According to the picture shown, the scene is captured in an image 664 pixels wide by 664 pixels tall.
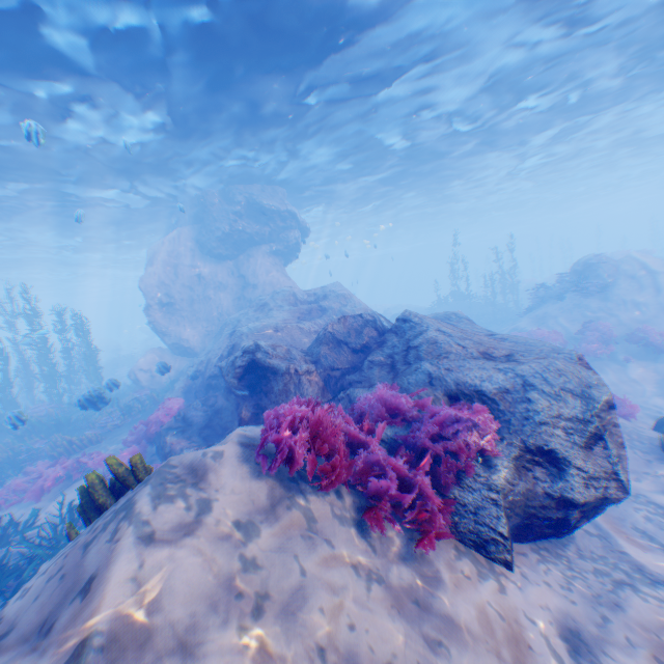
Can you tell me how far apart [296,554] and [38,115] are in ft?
54.2

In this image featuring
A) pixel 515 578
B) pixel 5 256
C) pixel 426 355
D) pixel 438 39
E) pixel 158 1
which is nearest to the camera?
pixel 515 578

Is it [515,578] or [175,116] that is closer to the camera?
[515,578]

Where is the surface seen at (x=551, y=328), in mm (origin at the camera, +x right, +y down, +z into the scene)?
(12217, -202, 18484)

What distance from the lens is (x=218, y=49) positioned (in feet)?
33.2

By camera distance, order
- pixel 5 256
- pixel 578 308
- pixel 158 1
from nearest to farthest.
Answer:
pixel 158 1, pixel 578 308, pixel 5 256

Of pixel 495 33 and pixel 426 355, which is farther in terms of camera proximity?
pixel 495 33

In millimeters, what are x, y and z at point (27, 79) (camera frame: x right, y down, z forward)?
(-9258, -7681, 10094)

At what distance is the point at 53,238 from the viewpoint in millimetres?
26250

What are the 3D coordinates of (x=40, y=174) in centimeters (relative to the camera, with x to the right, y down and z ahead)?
(-1402, -757, 1599)

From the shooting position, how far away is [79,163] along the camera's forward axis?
15.5 meters

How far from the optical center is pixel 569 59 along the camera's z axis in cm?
1356

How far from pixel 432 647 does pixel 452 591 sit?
2.50 feet

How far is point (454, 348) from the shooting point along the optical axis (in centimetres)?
713

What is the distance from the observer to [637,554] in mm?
4949

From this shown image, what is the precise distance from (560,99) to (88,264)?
45046mm

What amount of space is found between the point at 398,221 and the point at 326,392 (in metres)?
39.3

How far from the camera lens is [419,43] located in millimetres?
11242

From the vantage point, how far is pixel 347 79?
41.1 feet

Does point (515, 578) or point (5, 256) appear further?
point (5, 256)

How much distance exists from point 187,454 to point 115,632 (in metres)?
1.72

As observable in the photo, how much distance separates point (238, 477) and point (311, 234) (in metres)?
41.3

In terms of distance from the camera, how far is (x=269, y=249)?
22.2 m
